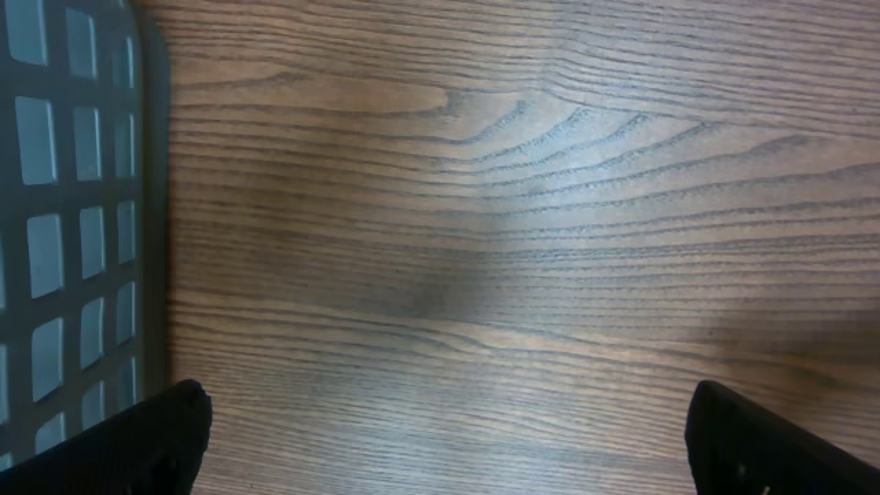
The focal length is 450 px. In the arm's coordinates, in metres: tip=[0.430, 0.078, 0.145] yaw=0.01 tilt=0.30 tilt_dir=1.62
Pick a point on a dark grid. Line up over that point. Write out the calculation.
Dark grid: pixel (35, 81)
Spot straight below the gripper: (443, 266)
Gap right in the image ≈ -0.123 m
Gap up in the image ≈ 0.075 m
Image right, in the arm's axes = (cos(yaw), sin(yaw)) = (cos(0.01), sin(0.01)) = (1.000, 0.010)
Image up, in the arm's axes = (-sin(yaw), cos(yaw)) = (-0.010, 1.000)
Move = gap right · image right + gap up · image up = -0.123 · (1.000, 0.010) + 0.075 · (-0.010, 1.000) = (-0.124, 0.074) m
Target = tip + move = (0.430, 0.078) + (-0.124, 0.074) = (0.306, 0.152) m
Distance to move = √((-0.124)² + 0.074²) = 0.144 m
Lined up already (within 0.02 m)? 0.144 ≥ 0.02, so no
